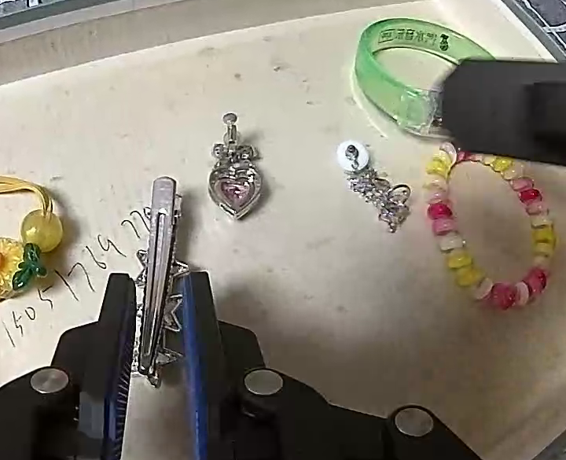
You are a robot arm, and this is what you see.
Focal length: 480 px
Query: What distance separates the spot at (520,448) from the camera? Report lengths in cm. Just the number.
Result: 14.3
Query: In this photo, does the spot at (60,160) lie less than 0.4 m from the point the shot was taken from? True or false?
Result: true
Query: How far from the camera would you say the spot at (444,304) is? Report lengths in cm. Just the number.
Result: 16.2
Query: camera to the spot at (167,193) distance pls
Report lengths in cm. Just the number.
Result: 15.0
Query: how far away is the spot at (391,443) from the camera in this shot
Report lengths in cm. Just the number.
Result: 7.5
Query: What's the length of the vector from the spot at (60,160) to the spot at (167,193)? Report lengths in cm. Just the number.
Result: 4.6
